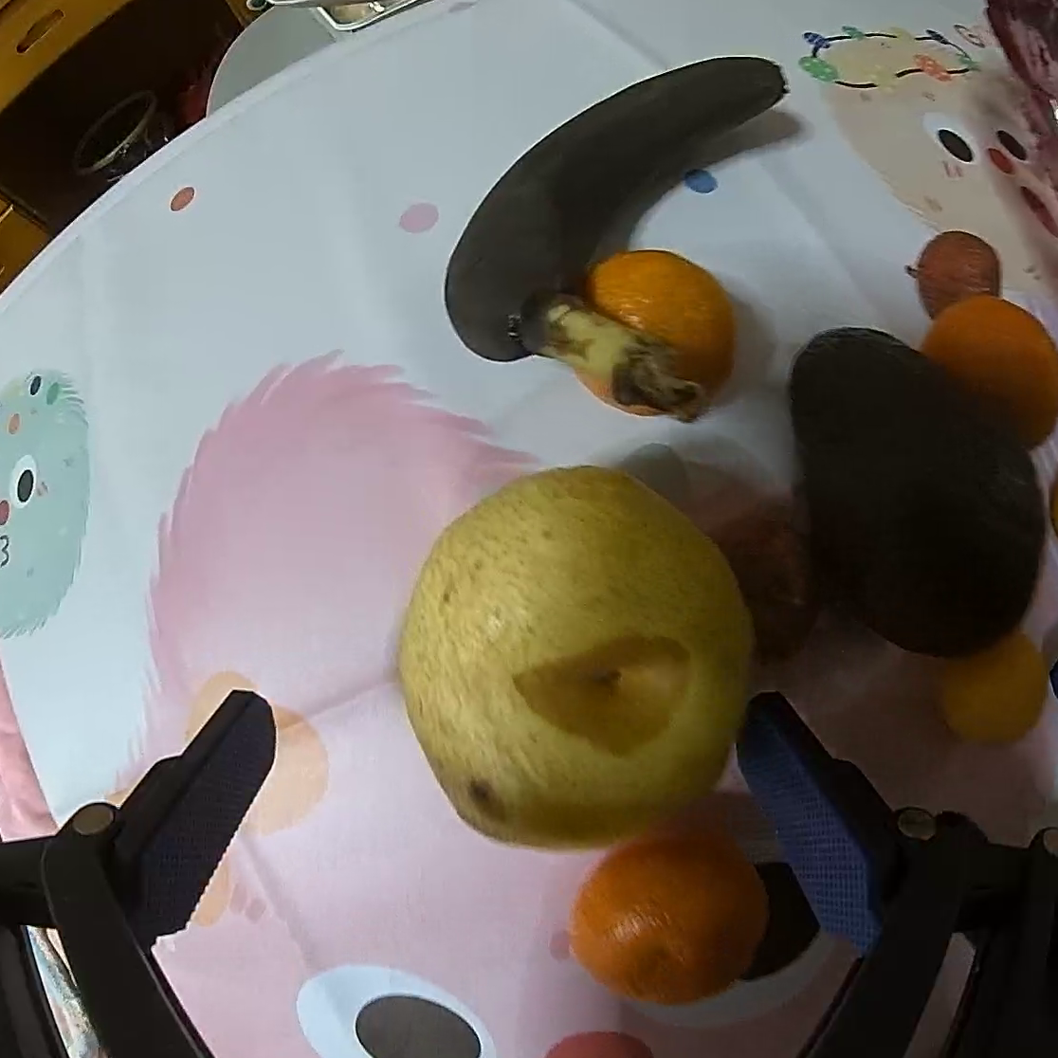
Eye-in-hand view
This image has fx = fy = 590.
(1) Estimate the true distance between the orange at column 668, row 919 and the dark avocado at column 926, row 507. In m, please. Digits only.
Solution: 0.098
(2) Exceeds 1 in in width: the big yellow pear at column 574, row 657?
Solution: Yes.
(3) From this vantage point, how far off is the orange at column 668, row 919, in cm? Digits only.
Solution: 10.0
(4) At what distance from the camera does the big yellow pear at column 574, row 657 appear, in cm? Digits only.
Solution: 8.9
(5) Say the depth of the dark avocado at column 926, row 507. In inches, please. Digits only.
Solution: 3.5
